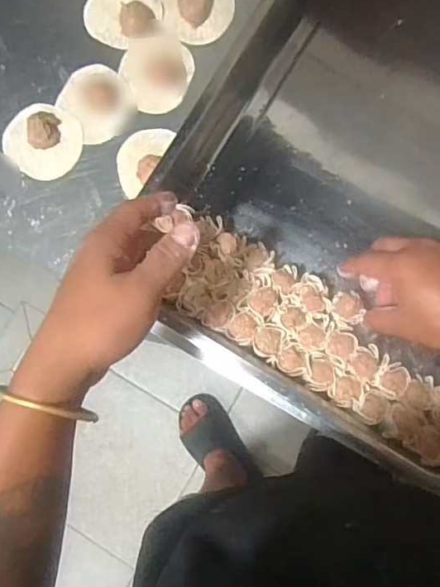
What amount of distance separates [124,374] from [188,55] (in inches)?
36.89

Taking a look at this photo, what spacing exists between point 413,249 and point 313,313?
0.107m

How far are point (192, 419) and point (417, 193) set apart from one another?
2.417 ft

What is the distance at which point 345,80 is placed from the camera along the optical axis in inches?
36.18

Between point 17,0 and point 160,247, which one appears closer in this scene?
point 160,247

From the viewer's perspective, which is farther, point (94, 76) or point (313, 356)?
point (94, 76)

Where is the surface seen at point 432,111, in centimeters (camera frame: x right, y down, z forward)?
(36.7, -31.3, 87.1)

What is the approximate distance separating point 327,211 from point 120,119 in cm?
23.9

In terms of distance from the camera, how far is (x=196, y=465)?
1.272 m

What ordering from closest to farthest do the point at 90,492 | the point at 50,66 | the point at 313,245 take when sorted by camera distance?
1. the point at 313,245
2. the point at 50,66
3. the point at 90,492

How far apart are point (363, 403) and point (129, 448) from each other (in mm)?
1004

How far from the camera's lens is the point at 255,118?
1.733ft

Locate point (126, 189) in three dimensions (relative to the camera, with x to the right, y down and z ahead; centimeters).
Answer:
(-9.6, -10.7, 53.5)

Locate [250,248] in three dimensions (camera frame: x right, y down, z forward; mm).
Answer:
(29, -43, 490)

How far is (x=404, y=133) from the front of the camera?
0.921m

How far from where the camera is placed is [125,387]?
135.3 cm

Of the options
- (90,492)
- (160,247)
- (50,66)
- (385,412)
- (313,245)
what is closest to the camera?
(160,247)

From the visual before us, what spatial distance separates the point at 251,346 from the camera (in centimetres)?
47.3

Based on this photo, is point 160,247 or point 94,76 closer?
point 160,247

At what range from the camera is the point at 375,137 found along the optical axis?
3.131 ft

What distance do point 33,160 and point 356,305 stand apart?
1.202ft

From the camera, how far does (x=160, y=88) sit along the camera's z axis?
0.550m

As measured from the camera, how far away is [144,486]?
4.203 ft
